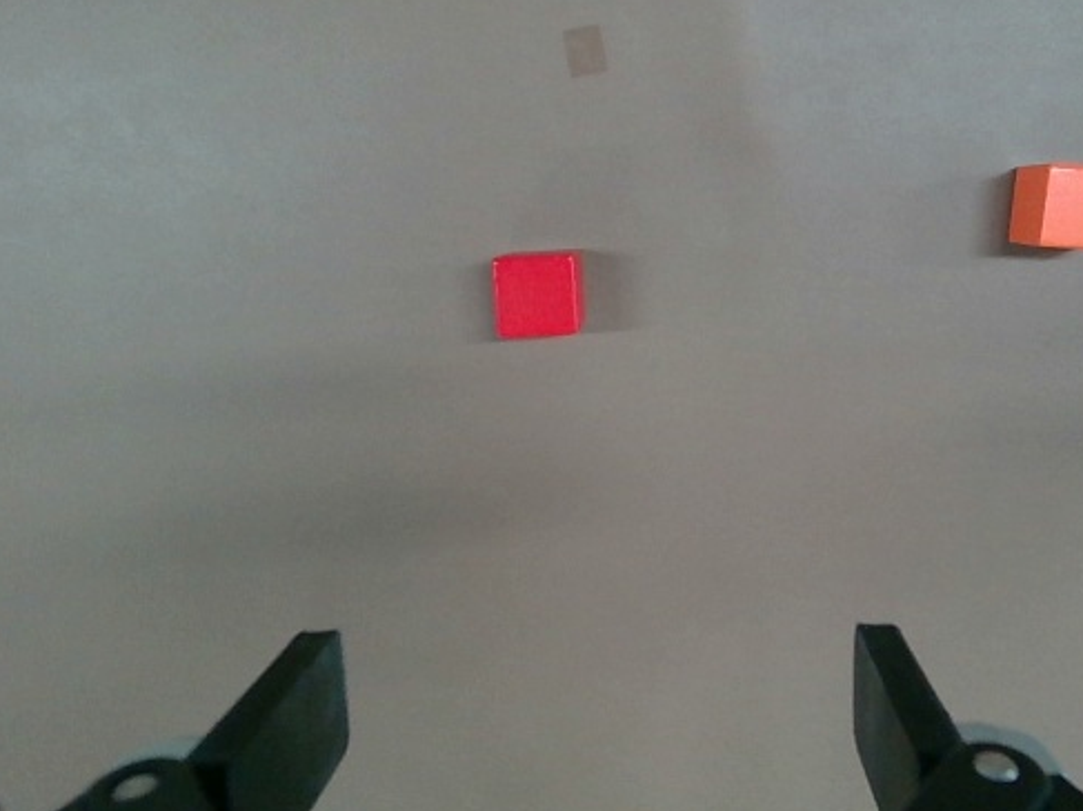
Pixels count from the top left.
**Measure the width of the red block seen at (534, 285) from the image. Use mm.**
Approximately 52 mm.

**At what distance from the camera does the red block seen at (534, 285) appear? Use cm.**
It's about 51.4 cm away.

